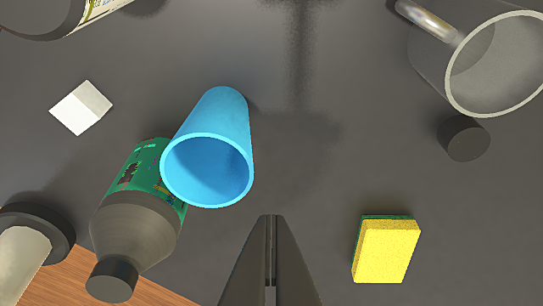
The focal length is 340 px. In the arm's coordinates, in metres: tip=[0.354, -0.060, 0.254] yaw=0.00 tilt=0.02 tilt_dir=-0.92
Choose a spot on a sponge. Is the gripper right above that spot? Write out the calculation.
Sponge: pixel (383, 248)
Where the gripper would land: (271, 87)
Offset right in the picture ≈ 0.133 m
Offset up in the picture ≈ -0.184 m
Picture right, in the arm's axes = (cos(yaw), sin(yaw)) = (cos(0.00), sin(0.00)) = (1.000, 0.000)
Picture up, in the arm's axes = (-sin(yaw), cos(yaw)) = (0.000, 1.000)
Move = offset right × picture right + offset up × picture up = 0.133 × (1.000, 0.000) + (-0.184) × (0.000, 1.000) = (0.133, -0.184) m
Goal = tip + move = (0.354, -0.060) + (0.133, -0.184) = (0.487, -0.244) m
Distance to move = √(0.133² + (-0.184)²) = 0.227 m
Lined up (within 0.02 m)? 0.227 ≥ 0.02, so no
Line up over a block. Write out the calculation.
Block: pixel (81, 108)
Where the gripper would land: (271, 87)
Offset right in the picture ≈ -0.161 m
Offset up in the picture ≈ -0.008 m
Picture right, in the arm's axes = (cos(yaw), sin(yaw)) = (cos(0.00), sin(0.00)) = (1.000, 0.000)
Picture up, in the arm's axes = (-sin(yaw), cos(yaw)) = (0.000, 1.000)
Move = offset right × picture right + offset up × picture up = -0.161 × (1.000, 0.000) + (-0.008) × (0.000, 1.000) = (-0.161, -0.008) m
Goal = tip + move = (0.354, -0.060) + (-0.161, -0.008) = (0.193, -0.068) m
Distance to move = √((-0.161)² + (-0.008)²) = 0.161 m
Lined up before the move (within 0.02 m)? 0.161 ≥ 0.02, so no
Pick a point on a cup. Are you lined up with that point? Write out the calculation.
Cup: pixel (209, 158)
Where the gripper would land: (271, 87)
Offset right in the picture ≈ -0.053 m
Offset up in the picture ≈ -0.044 m
Picture right, in the arm's axes = (cos(yaw), sin(yaw)) = (cos(0.00), sin(0.00)) = (1.000, 0.000)
Picture up, in the arm's axes = (-sin(yaw), cos(yaw)) = (0.000, 1.000)
Move = offset right × picture right + offset up × picture up = -0.053 × (1.000, 0.000) + (-0.044) × (0.000, 1.000) = (-0.053, -0.044) m
Goal = tip + move = (0.354, -0.060) + (-0.053, -0.044) = (0.301, -0.104) m
Distance to move = √((-0.053)² + (-0.044)²) = 0.069 m
Lined up (within 0.02 m)? 0.069 ≥ 0.02, so no
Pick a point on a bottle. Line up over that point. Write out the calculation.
Bottle: pixel (134, 222)
Where the gripper would land: (271, 87)
Offset right in the picture ≈ -0.096 m
Offset up in the picture ≈ -0.053 m
Picture right, in the arm's axes = (cos(yaw), sin(yaw)) = (cos(0.00), sin(0.00)) = (1.000, 0.000)
Picture up, in the arm's axes = (-sin(yaw), cos(yaw)) = (0.000, 1.000)
Move = offset right × picture right + offset up × picture up = -0.096 × (1.000, 0.000) + (-0.053) × (0.000, 1.000) = (-0.096, -0.053) m
Goal = tip + move = (0.354, -0.060) + (-0.096, -0.053) = (0.258, -0.113) m
Distance to move = √((-0.096)² + (-0.053)²) = 0.110 m
Lined up before the move (within 0.02 m)? 0.110 ≥ 0.02, so no
